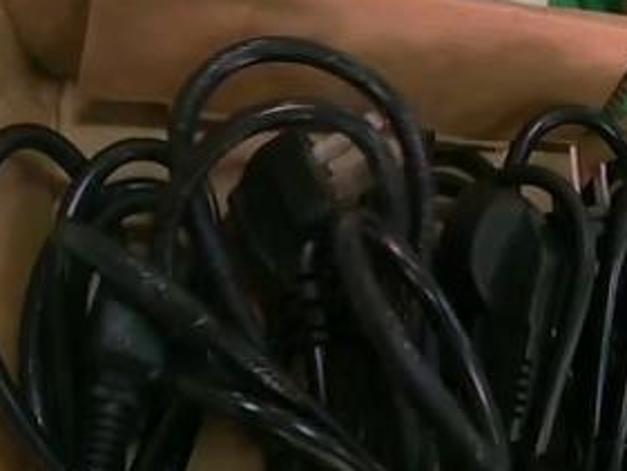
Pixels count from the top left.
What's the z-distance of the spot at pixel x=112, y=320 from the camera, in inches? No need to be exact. Approximately 9 in.
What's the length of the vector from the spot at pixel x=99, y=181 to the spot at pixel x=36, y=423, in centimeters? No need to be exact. Straight line: 6 cm.
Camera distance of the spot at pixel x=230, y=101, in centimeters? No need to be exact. It's about 26 cm away.
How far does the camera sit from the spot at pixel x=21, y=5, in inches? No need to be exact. 9 in or so.
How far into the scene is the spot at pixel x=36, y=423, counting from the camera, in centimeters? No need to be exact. About 21 cm from the camera.
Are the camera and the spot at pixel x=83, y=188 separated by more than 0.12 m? Yes.
